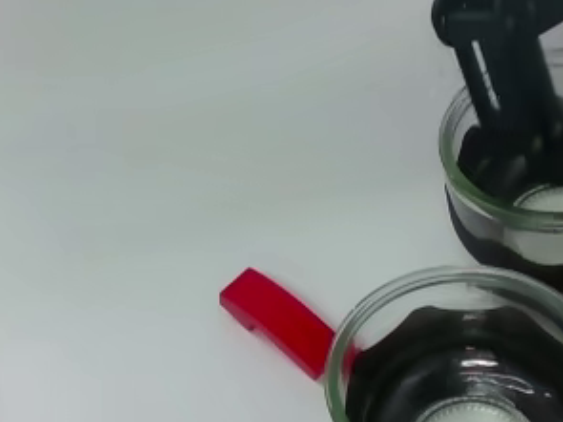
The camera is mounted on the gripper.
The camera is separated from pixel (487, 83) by 386 mm.
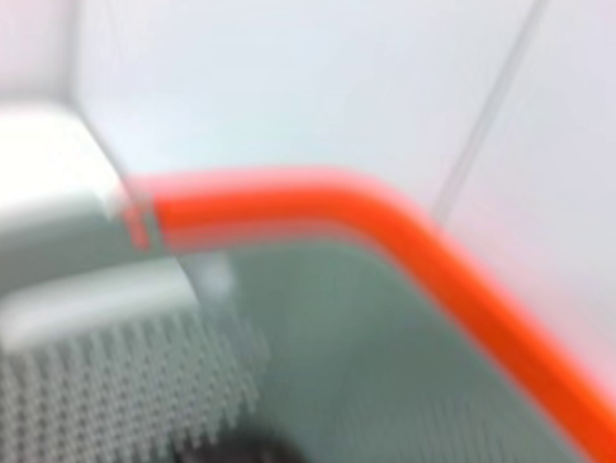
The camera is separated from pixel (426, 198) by 385 mm.
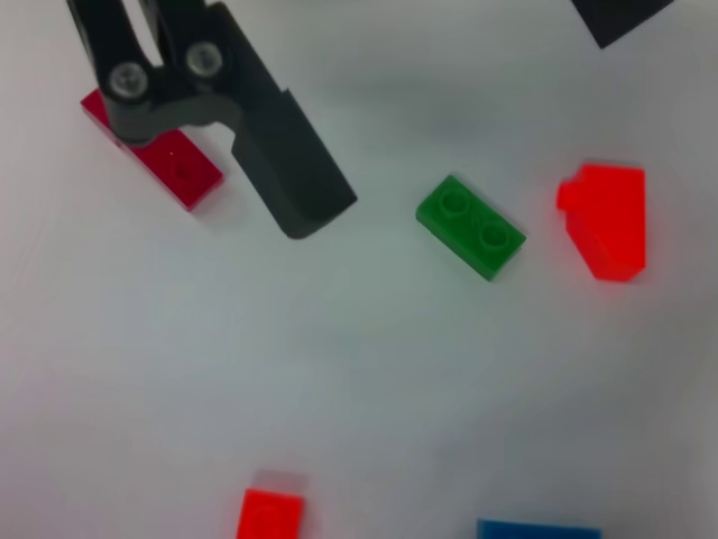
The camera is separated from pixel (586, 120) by 230 mm.
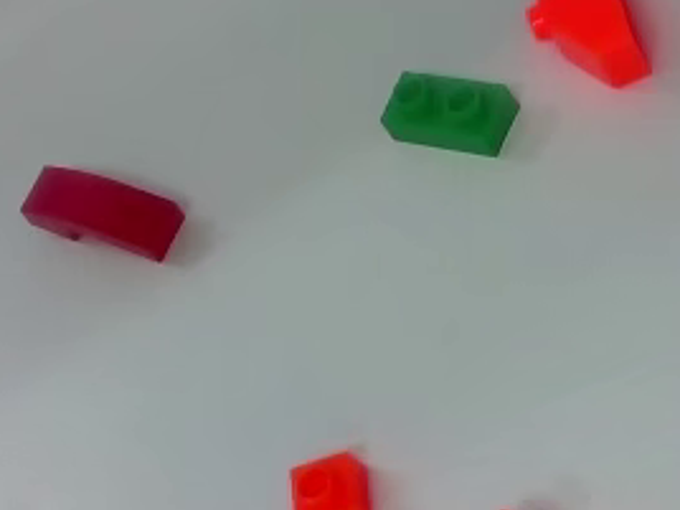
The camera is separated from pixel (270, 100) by 427 mm.
